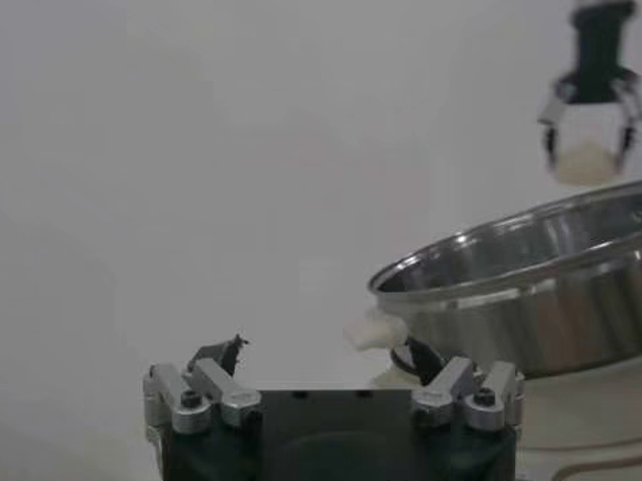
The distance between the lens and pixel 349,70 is 0.727m.
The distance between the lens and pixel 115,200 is 0.636m.
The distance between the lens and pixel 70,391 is 0.626m.
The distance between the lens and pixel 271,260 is 0.699m.
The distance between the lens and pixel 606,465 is 0.295m.
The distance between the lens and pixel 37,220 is 0.609m.
